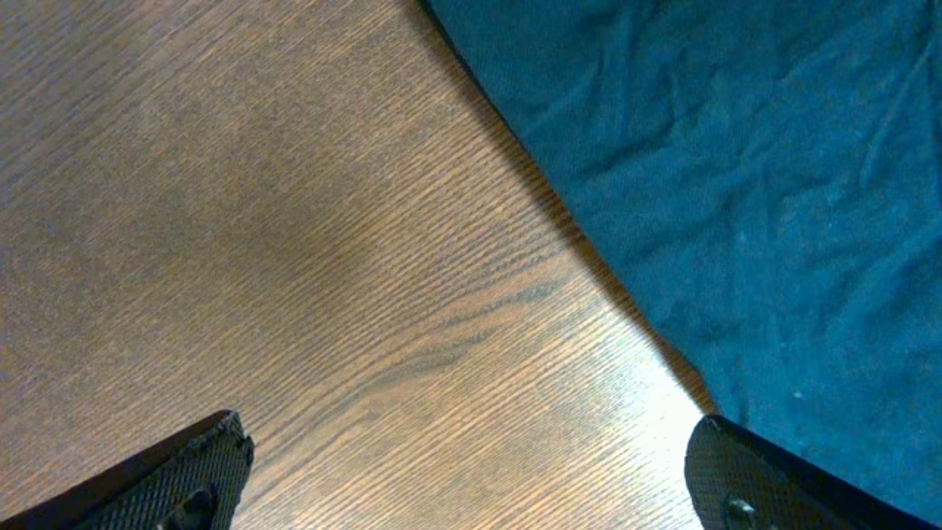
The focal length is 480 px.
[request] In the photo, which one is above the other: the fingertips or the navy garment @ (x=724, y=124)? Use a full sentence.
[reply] In the photo, the navy garment @ (x=724, y=124) is above the fingertips.
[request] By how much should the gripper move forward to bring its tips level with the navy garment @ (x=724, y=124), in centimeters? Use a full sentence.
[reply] Moving straight along its axis, the tool tip reaches the level of the navy garment @ (x=724, y=124) after 12.0 centimeters.
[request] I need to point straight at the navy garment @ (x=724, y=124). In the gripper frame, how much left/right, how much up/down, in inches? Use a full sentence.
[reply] The alignment correction needed for the navy garment @ (x=724, y=124) in gripper coordinates is 3.9 inches right and 1.7 inches up.
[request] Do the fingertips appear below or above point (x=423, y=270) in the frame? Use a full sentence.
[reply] The fingertips appear below point (x=423, y=270) in the frame.
